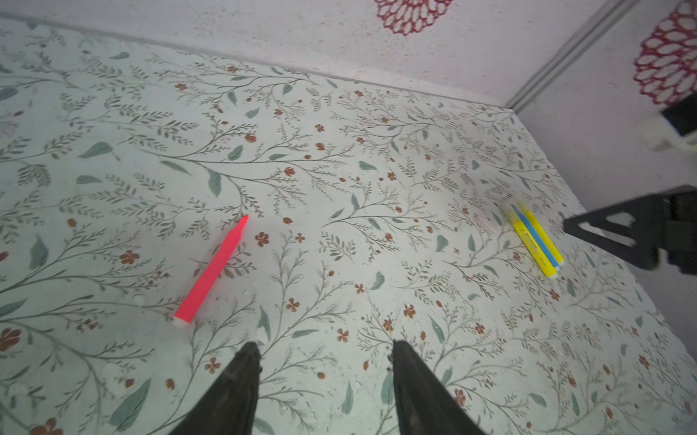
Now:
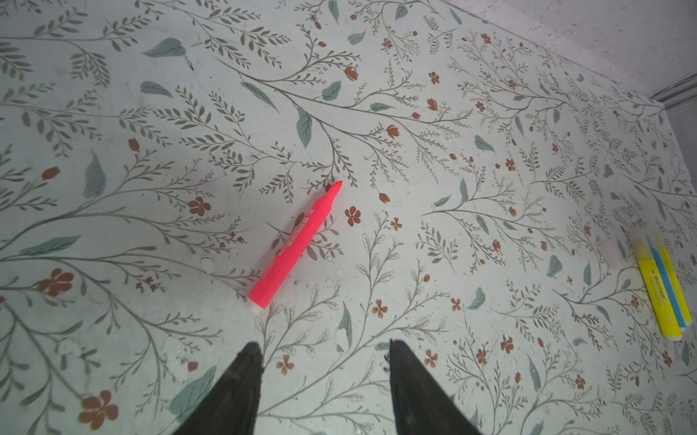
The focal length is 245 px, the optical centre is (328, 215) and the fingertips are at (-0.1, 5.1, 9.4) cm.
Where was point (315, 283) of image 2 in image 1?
[234, 296]
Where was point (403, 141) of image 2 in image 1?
[299, 177]
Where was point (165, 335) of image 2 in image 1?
[103, 362]
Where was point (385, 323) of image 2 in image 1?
[299, 315]
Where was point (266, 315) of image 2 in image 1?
[193, 329]
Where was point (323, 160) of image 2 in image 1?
[233, 203]
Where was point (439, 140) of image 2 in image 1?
[329, 170]
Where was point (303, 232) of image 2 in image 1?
[217, 258]
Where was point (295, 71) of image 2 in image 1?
[204, 145]
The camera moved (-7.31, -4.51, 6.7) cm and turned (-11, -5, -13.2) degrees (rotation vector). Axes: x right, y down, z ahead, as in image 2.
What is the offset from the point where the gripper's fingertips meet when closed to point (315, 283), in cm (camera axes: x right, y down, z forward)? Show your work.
Same point in image 1: (234, 296)
Lens distortion: small
Without the rotation = (234, 296) rotated by (11, 5, 13.2) degrees = (251, 226)
Disparity in x = 251 - 315 = -64 px
Pixels from centre = 251 - 328 = -77 px
Depth = (focal length * move right - pixels from centre * move ahead) / disparity = (245 * (-7.31) - (-77) * 6.7) / (-64) = (-1790.95 - (-515.9)) / (-64) = -1275.05 / (-64) = 19.9 cm
Right of the camera ≈ -1.1 cm
Down from the camera ≈ 5.2 cm
From the fingertips = (right, down, depth) - fingertips = (-1.1, 5.2, 19.9) - (-0.1, 5.1, 9.4) = (-1.0, 0.1, 10.5) cm
Between the fingers? no
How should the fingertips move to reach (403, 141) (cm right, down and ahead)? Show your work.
Same point in image 1: (299, 177)
Lens distortion: small
Without the rotation = (299, 177) rotated by (11, 5, 13.2) degrees = (335, 124)
Disparity in x = 335 - 403 = -68 px
Pixels from centre = 335 - 328 = 7 px
Depth = (focal length * move right - pixels from centre * move ahead) / disparity = (245 * (-7.31) - 7 * 6.7) / (-68) = (-1790.95 - 46.9) / (-68) = -1837.85 / (-68) = 27.0 cm
Right of the camera ≈ 8.3 cm
Down from the camera ≈ -7.6 cm
From the fingertips = (right, down, depth) - fingertips = (8.3, -7.6, 27.0) - (-0.1, 5.1, 9.4) = (8.4, -12.7, 17.6) cm
Between the fingers? no
